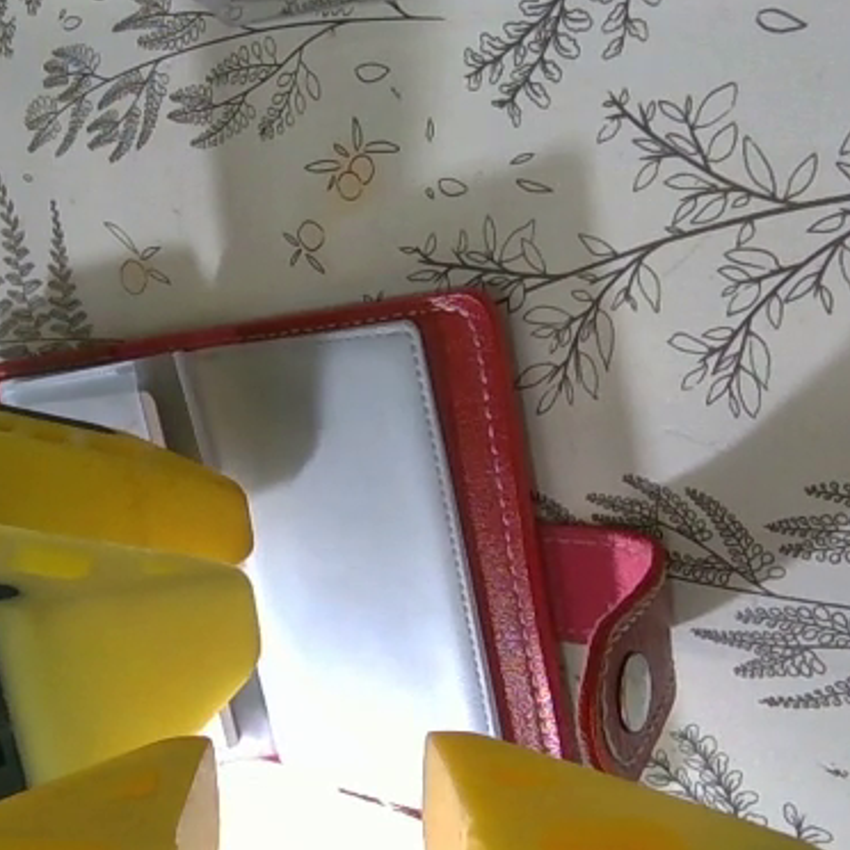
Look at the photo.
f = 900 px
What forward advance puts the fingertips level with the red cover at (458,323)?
6.5 centimetres.
